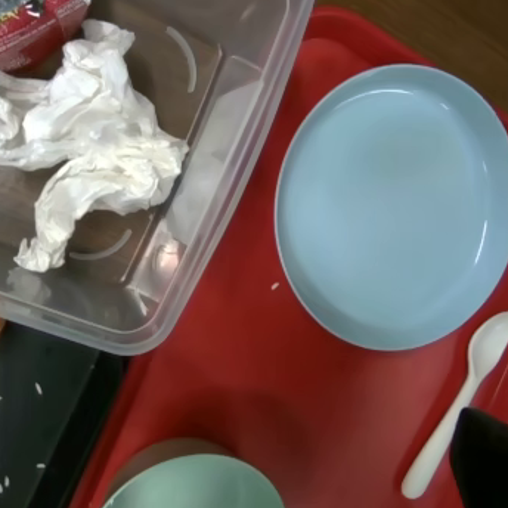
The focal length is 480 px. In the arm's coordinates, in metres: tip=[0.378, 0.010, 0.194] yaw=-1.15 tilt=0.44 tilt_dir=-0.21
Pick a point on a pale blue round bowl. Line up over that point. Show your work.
Pale blue round bowl: pixel (397, 200)
Spot straight below the gripper: (152, 317)
Offset right in the picture ≈ 0.180 m
Offset up in the picture ≈ 0.052 m
Picture right, in the arm's axes = (cos(yaw), sin(yaw)) = (cos(-1.15), sin(-1.15)) = (0.408, -0.913)
Picture up, in the arm's axes = (-sin(yaw), cos(yaw)) = (0.913, 0.408)
Move = offset right × picture right + offset up × picture up = 0.180 × (0.408, -0.913) + 0.052 × (0.913, 0.408) = (0.121, -0.143) m
Target = tip + move = (0.378, 0.010) + (0.121, -0.143) = (0.499, -0.133) m
Distance to move = √(0.121² + (-0.143)²) = 0.187 m
Already lined up (within 0.02 m)? 0.187 ≥ 0.02, so no
